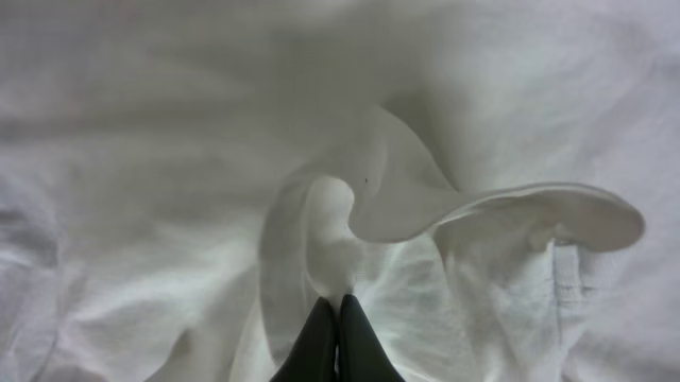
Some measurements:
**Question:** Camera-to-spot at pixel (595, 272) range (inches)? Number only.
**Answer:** 5.0

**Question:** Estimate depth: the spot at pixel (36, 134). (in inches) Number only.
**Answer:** 4.0

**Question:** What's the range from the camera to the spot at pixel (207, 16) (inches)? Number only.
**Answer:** 4.1

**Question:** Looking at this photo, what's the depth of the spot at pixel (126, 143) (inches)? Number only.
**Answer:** 4.2

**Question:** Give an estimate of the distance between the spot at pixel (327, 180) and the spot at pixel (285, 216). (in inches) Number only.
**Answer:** 0.7

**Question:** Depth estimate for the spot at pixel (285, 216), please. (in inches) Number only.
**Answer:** 4.4

